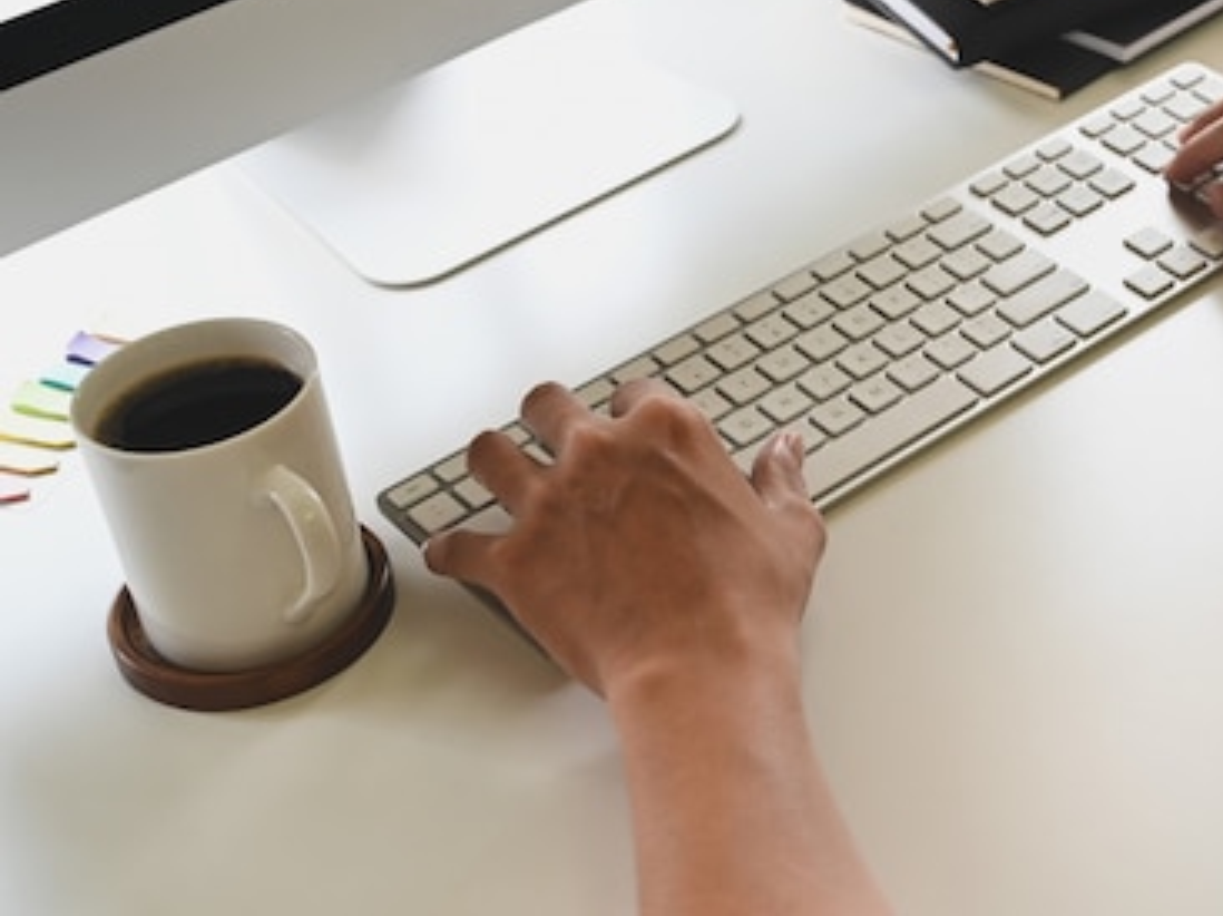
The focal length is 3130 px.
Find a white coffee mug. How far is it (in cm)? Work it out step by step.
Pixel: (222, 493)
Edges: (175, 329), (272, 663)
Span in pixels = √((272 − 175)² + (663 − 329)²) = 348 px
True span ≈ 11.2 cm
Distance from the camera = focal length × true span / span in pixels = 3130 × 11.2 / 348 = 100.7 cm
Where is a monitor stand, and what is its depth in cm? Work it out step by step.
Pixel: (486, 148)
Edges: (279, 202), (726, 101)
Span in pixels = √((726 − 279)² + (202 − 101)²) = 458 px
True span ≈ 18.2 cm
Distance from the camera = focal length × true span / span in pixels = 3130 × 18.2 / 458 = 124.4 cm
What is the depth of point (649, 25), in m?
1.34
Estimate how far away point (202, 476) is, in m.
0.98
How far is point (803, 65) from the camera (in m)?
1.32
